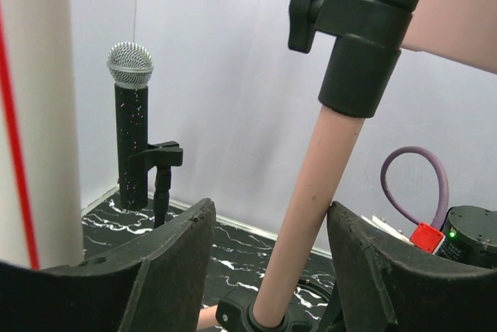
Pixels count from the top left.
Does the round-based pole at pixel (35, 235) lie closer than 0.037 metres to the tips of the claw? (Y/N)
N.
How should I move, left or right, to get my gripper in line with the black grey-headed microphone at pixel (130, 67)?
Left.
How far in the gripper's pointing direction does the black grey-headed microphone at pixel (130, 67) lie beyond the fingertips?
23.3 centimetres.
